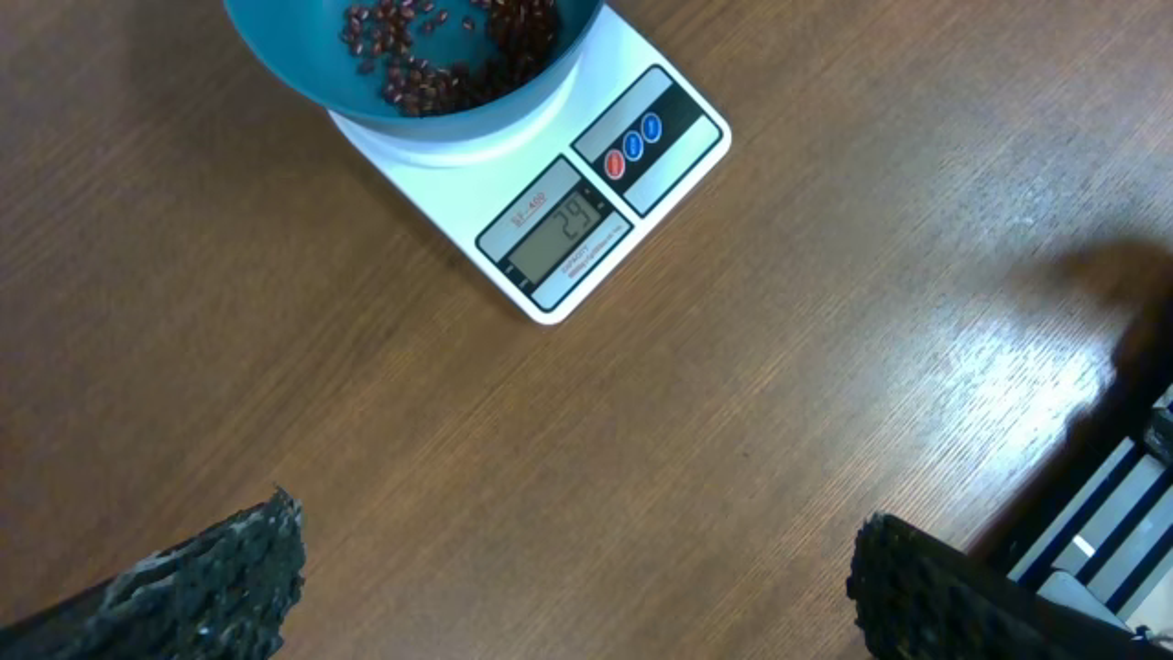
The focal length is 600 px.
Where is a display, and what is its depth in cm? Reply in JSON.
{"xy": [572, 219], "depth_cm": 31.9}
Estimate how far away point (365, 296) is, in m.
0.330
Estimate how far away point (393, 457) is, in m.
0.321
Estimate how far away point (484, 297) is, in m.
0.331
